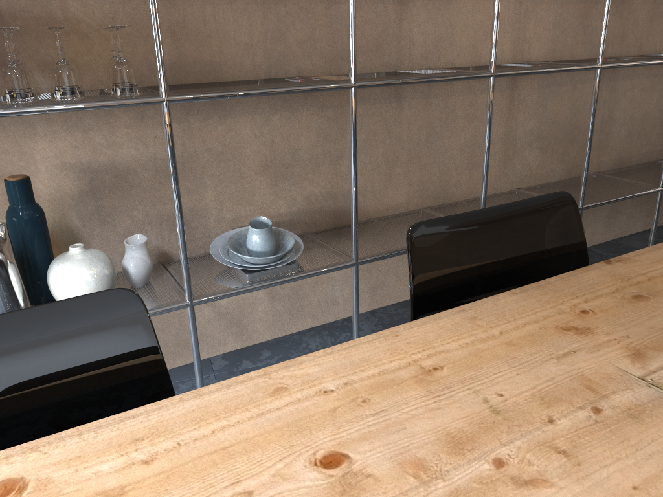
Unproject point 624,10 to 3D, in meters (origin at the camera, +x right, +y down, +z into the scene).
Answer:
(1.40, -1.13, 2.75)

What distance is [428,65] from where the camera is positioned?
2279mm

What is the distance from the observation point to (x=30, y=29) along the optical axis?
158 cm

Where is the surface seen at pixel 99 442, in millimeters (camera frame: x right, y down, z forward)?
(-253, 212, 625)

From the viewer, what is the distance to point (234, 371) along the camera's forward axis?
6.81 ft

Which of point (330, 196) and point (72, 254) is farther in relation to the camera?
point (330, 196)

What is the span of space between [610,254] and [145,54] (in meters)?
2.49

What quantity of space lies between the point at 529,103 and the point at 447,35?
0.59m

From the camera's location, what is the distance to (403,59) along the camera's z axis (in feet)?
7.25

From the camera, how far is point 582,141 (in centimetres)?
287

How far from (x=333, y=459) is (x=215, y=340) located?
1.63 m

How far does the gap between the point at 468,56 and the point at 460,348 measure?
1.87 metres

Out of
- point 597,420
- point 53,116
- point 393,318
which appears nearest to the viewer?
point 597,420

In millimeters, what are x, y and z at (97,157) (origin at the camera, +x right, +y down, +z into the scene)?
(-720, -276, 1765)

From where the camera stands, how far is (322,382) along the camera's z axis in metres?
0.72

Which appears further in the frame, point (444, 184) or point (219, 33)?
point (444, 184)

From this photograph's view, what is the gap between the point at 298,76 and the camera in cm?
200

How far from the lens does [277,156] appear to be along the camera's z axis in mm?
2067

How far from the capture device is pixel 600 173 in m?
2.97

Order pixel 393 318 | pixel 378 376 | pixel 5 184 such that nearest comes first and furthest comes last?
pixel 378 376
pixel 5 184
pixel 393 318

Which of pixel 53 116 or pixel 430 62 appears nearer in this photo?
pixel 53 116

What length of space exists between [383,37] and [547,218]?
126 centimetres

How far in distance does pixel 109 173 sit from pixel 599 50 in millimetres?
1851
